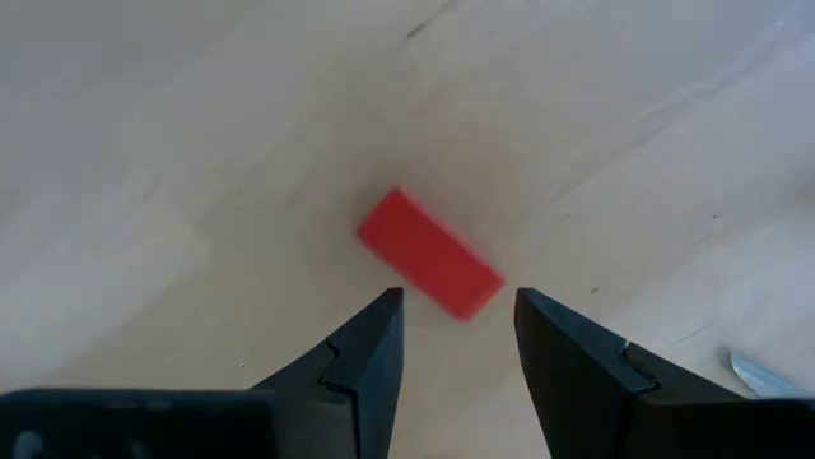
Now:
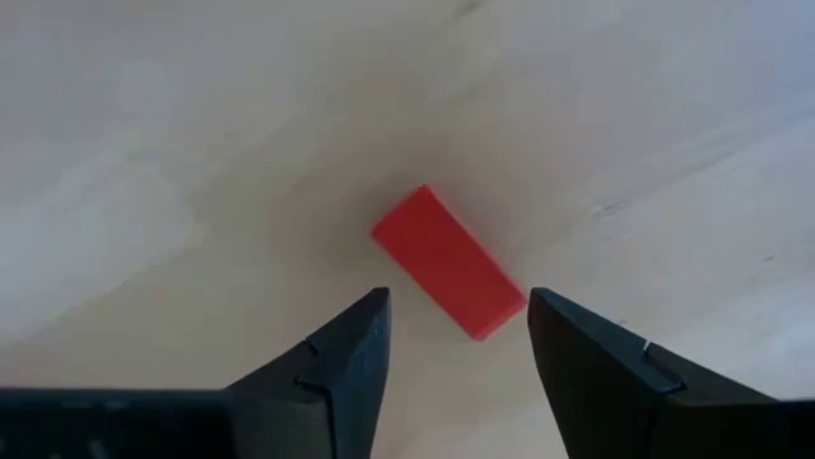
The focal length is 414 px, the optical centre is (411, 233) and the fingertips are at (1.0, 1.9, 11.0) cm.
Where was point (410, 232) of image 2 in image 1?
[390, 231]
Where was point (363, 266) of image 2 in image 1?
[352, 265]
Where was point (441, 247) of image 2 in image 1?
[416, 239]
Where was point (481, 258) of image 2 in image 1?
[456, 247]
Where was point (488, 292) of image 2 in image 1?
[467, 277]
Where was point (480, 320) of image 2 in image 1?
[462, 303]
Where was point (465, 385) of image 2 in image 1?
[455, 366]
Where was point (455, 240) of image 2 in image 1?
[427, 231]
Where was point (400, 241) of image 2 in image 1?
[382, 240]
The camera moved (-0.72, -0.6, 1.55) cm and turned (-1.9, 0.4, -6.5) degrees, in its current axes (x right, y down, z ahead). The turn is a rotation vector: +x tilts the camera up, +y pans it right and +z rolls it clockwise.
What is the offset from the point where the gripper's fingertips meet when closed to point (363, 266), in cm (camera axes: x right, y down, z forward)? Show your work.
Same point in image 1: (352, 265)
Lens distortion: small
With the camera's turn undone = (352, 265) rotated by (1.9, -0.4, 6.5) degrees = (347, 244)
Disparity in y = 244 - 266 = -22 px
Pixels from centre = 244 - 233 = 11 px
Depth = (focal length * move down - pixels from centre * move ahead) / disparity = (414 * (-0.6) - 11 * 1.55) / (-22) = (-248.4 - 17.05) / (-22) = -265.45 / (-22) = 12.1 cm
Right of the camera = (x - centre x) * depth / focal length = (363 - 411) * 12.1 / 414 = -1.4 cm
Down from the camera = (y - centre y) * depth / focal length = (266 - 233) * 12.1 / 414 = 1.0 cm
From the fingertips = (right, down, depth) - fingertips = (-1.4, 1.0, 12.1) - (1.0, 1.9, 11.0) = (-2.4, -0.9, 1.1) cm
Between the fingers? maybe
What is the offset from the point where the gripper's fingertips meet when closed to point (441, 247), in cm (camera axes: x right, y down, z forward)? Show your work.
Same point in image 1: (416, 239)
Lens distortion: small
With the camera's turn undone = (416, 239) rotated by (1.9, -0.4, 6.5) degrees = (413, 226)
Disparity in x = 413 - 441 = -28 px
Pixels from centre = 413 - 411 = 2 px
Depth = (focal length * move right - pixels from centre * move ahead) / disparity = (414 * (-0.72) - 2 * 1.55) / (-28) = (-298.08 - 3.1) / (-28) = -301.18 / (-28) = 10.8 cm
Right of the camera = (x - centre x) * depth / focal length = (441 - 411) * 10.8 / 414 = 0.8 cm
Down from the camera = (y - centre y) * depth / focal length = (247 - 233) * 10.8 / 414 = 0.4 cm
From the fingertips = (right, down, depth) - fingertips = (0.8, 0.4, 10.8) - (1.0, 1.9, 11.0) = (-0.2, -1.5, -0.2) cm
Between the fingers? maybe
